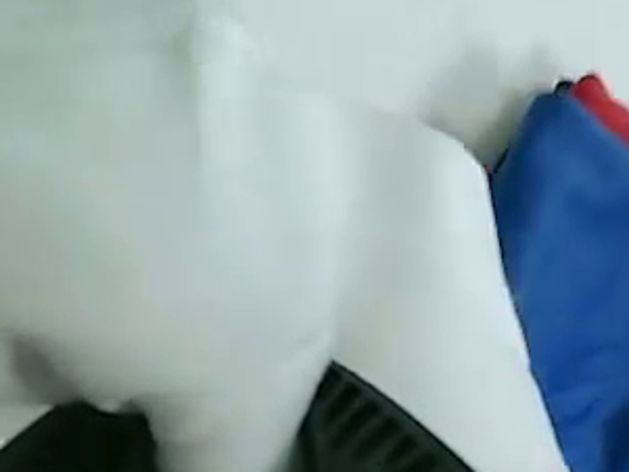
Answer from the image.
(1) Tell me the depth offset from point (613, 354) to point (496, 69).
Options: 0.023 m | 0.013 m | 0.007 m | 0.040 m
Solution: 0.040 m
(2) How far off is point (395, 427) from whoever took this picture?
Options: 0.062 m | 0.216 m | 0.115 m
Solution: 0.115 m
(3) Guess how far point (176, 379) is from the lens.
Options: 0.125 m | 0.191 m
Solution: 0.125 m
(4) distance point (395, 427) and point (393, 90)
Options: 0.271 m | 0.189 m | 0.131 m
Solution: 0.189 m
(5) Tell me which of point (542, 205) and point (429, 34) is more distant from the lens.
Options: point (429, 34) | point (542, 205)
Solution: point (429, 34)
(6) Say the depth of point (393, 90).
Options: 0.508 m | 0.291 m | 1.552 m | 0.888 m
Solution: 0.291 m
